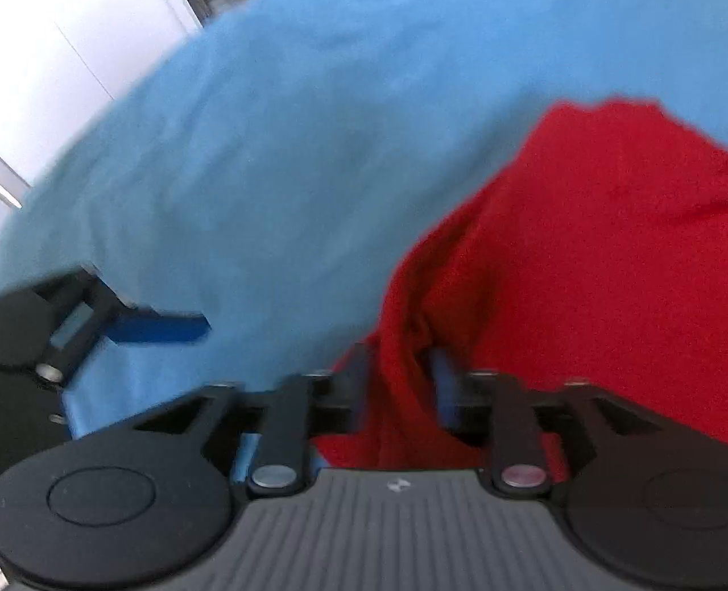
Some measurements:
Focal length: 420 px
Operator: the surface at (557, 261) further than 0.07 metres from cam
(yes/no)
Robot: yes
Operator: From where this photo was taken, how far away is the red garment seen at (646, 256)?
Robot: 15.0 centimetres
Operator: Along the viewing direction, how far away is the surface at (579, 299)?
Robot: 15.4 centimetres
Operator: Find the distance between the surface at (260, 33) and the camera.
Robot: 37.3 centimetres
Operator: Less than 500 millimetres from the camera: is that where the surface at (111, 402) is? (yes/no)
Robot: yes
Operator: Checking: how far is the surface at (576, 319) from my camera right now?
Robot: 15.2 centimetres
